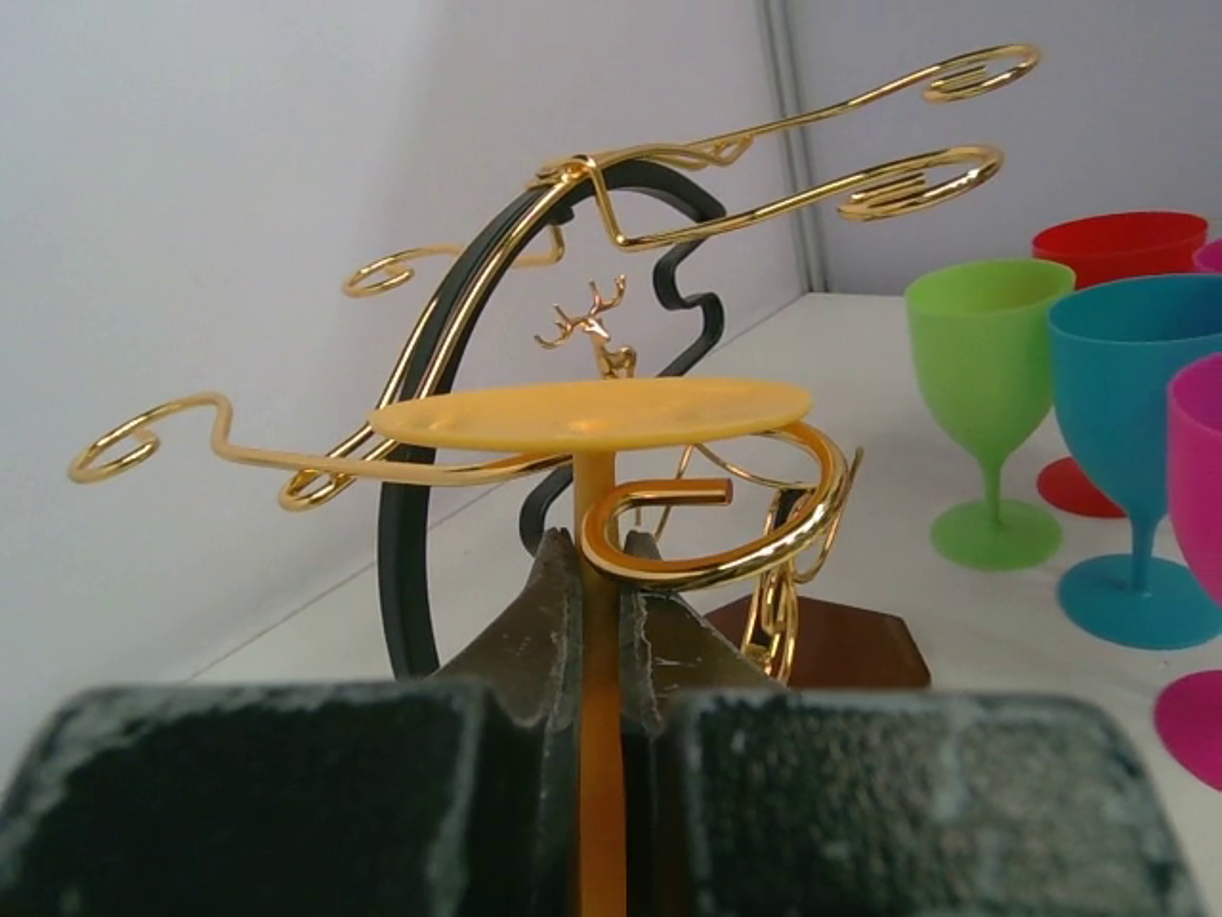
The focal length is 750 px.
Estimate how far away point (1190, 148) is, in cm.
65.4
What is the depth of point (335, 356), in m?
0.62
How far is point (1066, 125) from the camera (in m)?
0.71
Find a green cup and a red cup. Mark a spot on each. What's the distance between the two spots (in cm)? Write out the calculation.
Green cup: pixel (982, 386), depth ≈ 38.9 cm
Red cup: pixel (1165, 247), depth ≈ 37.4 cm
Difference across the image ≈ 11.2 cm
Depth difference = 38.9 − 37.4 = 1.5 cm
Distance = √(difference across the image² + depth difference²) = √(11.2² + 1.5²) = 11.3 cm
